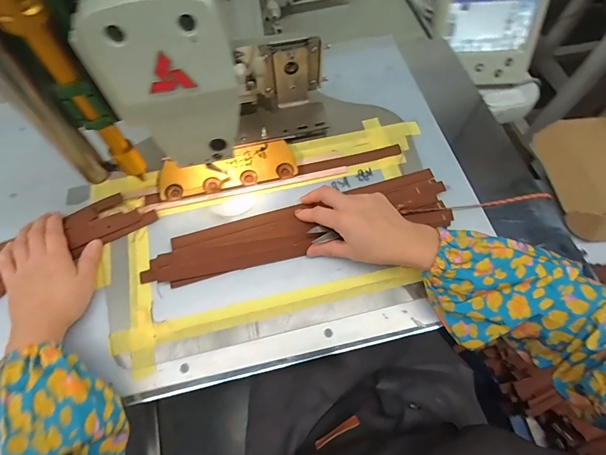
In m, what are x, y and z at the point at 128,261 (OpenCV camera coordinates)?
(-0.213, 0.041, 0.420)

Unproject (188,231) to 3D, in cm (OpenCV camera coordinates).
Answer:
(-14.5, 0.6, 43.5)

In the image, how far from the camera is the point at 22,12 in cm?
23.5

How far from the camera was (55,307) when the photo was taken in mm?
359

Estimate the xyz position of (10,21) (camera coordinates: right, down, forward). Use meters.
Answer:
(-0.200, -0.141, 0.235)

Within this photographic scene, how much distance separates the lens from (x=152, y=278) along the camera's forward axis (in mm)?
403

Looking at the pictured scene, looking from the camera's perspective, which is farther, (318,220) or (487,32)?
(487,32)

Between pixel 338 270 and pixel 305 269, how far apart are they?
1.58 inches

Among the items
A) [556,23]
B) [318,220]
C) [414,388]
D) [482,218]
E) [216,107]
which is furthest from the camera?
[556,23]

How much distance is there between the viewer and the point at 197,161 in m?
0.374

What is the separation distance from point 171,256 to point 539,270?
389 millimetres

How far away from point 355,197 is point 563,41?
1.799 metres

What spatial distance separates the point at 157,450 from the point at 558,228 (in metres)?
0.968

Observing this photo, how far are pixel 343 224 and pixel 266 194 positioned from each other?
126 mm

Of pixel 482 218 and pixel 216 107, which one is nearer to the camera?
pixel 216 107

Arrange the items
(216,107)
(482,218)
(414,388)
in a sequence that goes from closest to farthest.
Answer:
(216,107)
(482,218)
(414,388)

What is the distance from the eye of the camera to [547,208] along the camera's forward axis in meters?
0.445

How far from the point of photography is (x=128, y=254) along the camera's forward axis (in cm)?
42.3

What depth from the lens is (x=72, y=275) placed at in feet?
1.270

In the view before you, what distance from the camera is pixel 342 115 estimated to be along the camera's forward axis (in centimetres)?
51.5

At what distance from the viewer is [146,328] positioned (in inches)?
15.11

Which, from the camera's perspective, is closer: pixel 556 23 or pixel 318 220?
pixel 318 220

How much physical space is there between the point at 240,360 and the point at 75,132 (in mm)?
289
